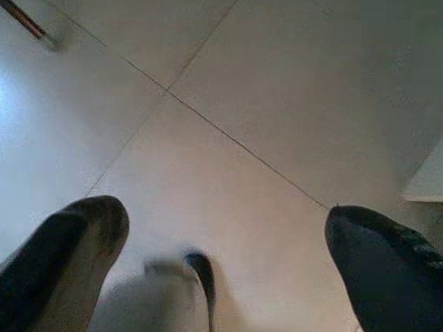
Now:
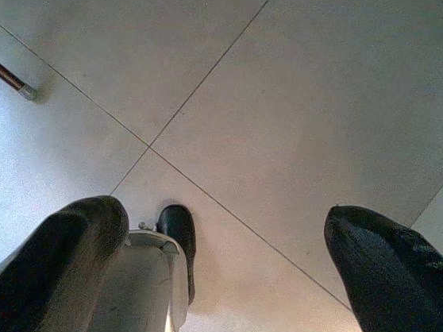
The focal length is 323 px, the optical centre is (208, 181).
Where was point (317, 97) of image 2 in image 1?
[329, 33]
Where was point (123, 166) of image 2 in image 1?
[143, 110]
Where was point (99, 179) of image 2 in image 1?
[120, 123]
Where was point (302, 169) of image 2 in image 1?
[318, 104]
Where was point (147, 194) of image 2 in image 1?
[167, 135]
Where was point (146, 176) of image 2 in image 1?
[166, 118]
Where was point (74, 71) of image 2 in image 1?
[91, 21]
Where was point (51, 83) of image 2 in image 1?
[69, 34]
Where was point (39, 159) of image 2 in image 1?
[60, 107]
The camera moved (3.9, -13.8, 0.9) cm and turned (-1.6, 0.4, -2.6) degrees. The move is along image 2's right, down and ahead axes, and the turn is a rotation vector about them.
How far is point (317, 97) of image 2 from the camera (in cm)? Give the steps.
In image 1: (329, 33)
Lens distortion: small
Without the rotation = (329, 33) rotated by (1.6, -0.4, 2.6) degrees = (335, 28)
Parallax in y = 28 − 97 = -69 px
Pixels from centre = 28 − 181 = -153 px
Depth = (focal length × move down − pixels from centre × move ahead) ÷ parallax = (323 × (-13.8) − (-153) × 0.9) ÷ (-69) = (-4457.4 − (-137.7)) ÷ (-69) = -4319.7 ÷ (-69) = 62.6 cm
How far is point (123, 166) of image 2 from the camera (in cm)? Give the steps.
In image 1: (143, 110)
Lens distortion: small
Without the rotation = (143, 110) rotated by (1.6, -0.4, 2.6) degrees = (144, 97)
Parallax in y = 97 − 166 = -69 px
Pixels from centre = 97 − 181 = -84 px
Depth = (focal length × move down − pixels from centre × move ahead) ÷ parallax = (323 × (-13.8) − (-84) × 0.9) ÷ (-69) = (-4457.4 − (-75.6)) ÷ (-69) = -4381.8 ÷ (-69) = 63.5 cm
